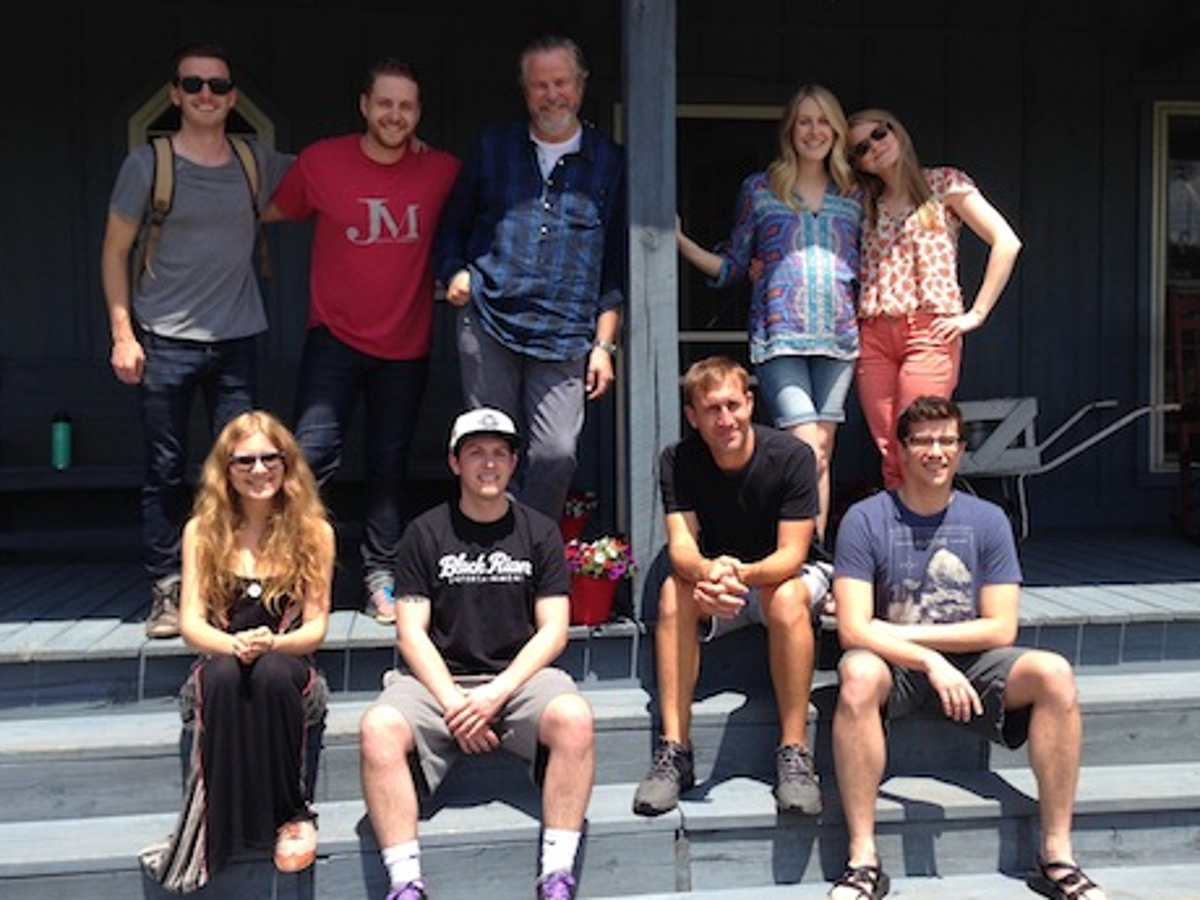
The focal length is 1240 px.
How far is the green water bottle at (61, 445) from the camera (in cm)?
464.1
